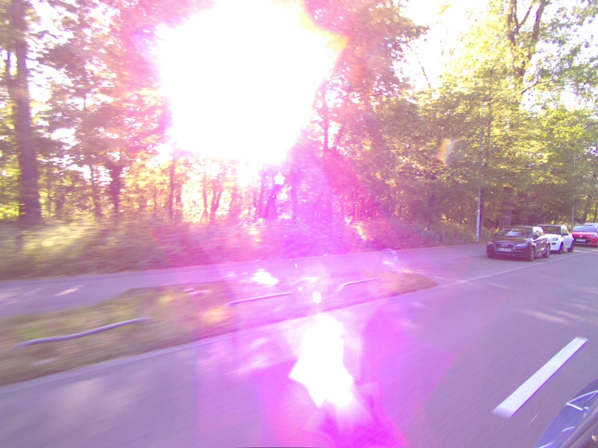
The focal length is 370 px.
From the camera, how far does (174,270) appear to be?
912 centimetres

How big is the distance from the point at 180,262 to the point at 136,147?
818cm

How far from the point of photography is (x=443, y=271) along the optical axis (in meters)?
11.3

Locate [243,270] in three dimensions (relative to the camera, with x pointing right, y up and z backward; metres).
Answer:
(-1.47, -1.17, -9.69)

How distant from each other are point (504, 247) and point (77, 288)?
610 inches

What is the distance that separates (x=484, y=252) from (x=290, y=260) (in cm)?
1051

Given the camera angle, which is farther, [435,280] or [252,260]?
[252,260]

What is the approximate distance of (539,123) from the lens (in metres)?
25.3

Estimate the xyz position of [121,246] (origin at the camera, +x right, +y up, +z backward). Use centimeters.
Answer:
(-434, -53, -888)

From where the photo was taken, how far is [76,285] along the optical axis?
7110 millimetres

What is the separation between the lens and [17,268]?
7.47m

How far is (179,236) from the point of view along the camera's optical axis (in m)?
10.2

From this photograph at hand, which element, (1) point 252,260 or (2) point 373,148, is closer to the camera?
(1) point 252,260

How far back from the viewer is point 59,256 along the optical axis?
8185 millimetres

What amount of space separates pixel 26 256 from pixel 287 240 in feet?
25.0

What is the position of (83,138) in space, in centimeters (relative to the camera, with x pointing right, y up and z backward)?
(-843, 323, -1405)

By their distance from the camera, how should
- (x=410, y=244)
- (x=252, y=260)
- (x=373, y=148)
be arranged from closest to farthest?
(x=252, y=260), (x=373, y=148), (x=410, y=244)

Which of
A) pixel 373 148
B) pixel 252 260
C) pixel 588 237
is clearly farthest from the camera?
pixel 588 237

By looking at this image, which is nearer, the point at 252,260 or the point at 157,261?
the point at 157,261

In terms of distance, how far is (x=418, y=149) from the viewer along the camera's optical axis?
847 inches

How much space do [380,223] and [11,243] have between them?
13.9 meters

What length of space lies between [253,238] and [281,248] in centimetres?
121

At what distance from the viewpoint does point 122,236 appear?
30.5 feet
